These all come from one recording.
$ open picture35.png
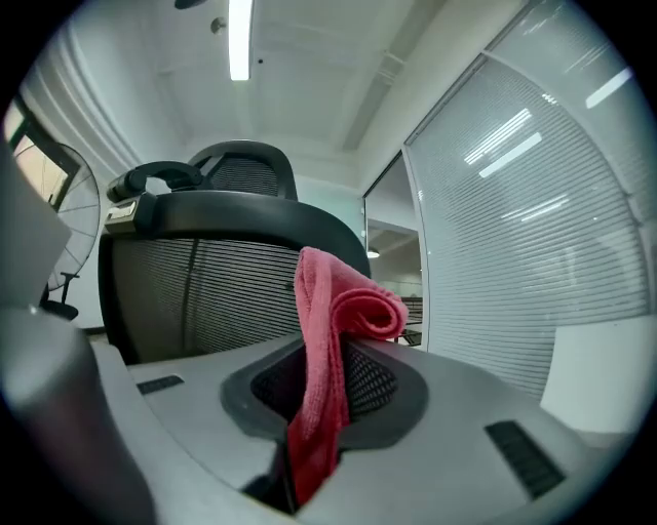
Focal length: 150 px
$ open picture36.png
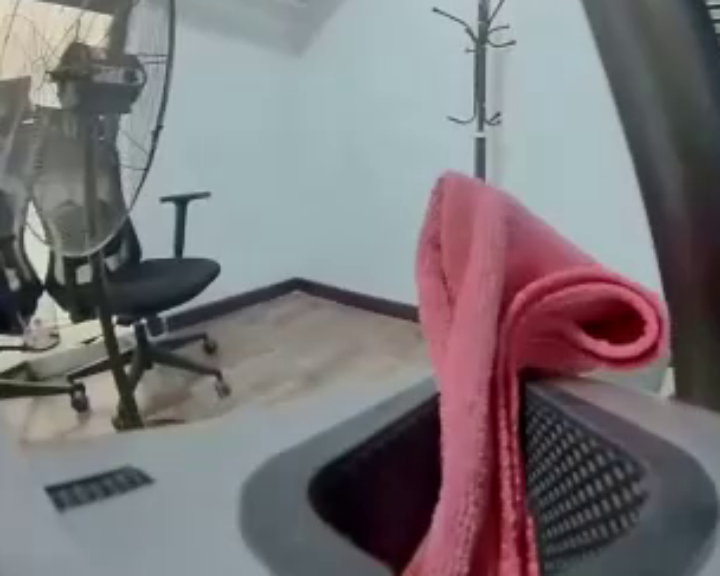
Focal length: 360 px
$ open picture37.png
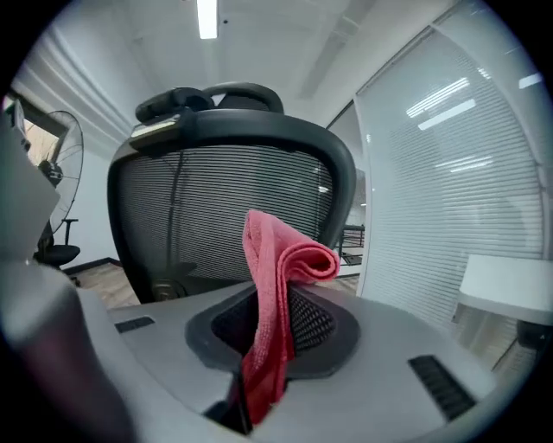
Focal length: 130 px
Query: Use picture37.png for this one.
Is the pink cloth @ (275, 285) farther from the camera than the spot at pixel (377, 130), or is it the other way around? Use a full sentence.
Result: Between the pink cloth @ (275, 285) and the spot at pixel (377, 130), the more distant from the lens is the spot at pixel (377, 130).
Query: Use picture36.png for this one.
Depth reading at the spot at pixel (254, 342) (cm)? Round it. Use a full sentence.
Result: The distance between the camera and the spot at pixel (254, 342) comes out to 195 centimetres.
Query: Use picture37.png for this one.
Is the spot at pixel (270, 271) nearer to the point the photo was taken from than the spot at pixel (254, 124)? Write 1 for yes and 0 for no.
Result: 1
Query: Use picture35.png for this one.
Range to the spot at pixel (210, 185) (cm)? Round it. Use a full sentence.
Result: The spot at pixel (210, 185) lies at roughly 19 centimetres from the camera.
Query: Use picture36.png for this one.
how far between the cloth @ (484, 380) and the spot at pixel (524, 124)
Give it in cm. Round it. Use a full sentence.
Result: The distance separating the cloth @ (484, 380) and the spot at pixel (524, 124) is roughly 156 centimetres.
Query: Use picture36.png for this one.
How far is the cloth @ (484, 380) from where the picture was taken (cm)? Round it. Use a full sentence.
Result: The z-distance from the camera to the cloth @ (484, 380) is 8 centimetres.
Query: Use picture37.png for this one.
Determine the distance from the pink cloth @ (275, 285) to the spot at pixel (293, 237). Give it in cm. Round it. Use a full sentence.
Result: The pink cloth @ (275, 285) and the spot at pixel (293, 237) are 4 centimetres apart.
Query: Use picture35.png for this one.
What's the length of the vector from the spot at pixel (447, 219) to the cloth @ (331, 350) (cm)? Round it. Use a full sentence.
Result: A string stretched from the spot at pixel (447, 219) to the cloth @ (331, 350) would measure 110 centimetres.
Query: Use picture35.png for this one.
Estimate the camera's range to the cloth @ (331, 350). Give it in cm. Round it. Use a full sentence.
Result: The camera is separated from the cloth @ (331, 350) by 8 centimetres.
